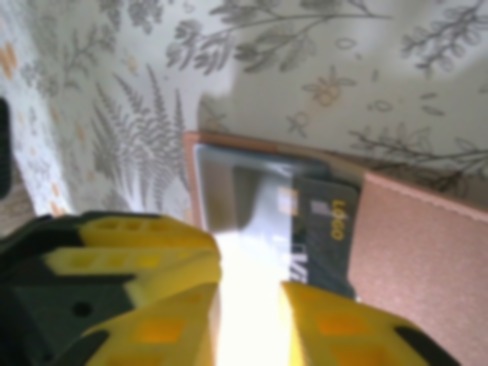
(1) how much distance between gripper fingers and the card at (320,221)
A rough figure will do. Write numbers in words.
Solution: Four centimetres
